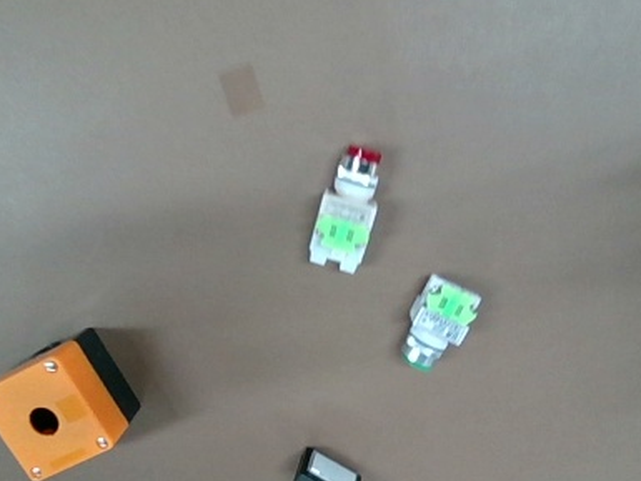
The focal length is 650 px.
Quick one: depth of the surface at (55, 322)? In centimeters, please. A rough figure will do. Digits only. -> 48
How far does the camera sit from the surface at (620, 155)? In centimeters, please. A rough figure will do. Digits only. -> 44
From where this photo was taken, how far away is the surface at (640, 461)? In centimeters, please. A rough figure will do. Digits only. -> 48
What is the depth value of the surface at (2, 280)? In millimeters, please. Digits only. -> 480
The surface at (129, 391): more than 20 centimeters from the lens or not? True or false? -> true
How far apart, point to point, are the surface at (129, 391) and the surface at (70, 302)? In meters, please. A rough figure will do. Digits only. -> 0.08
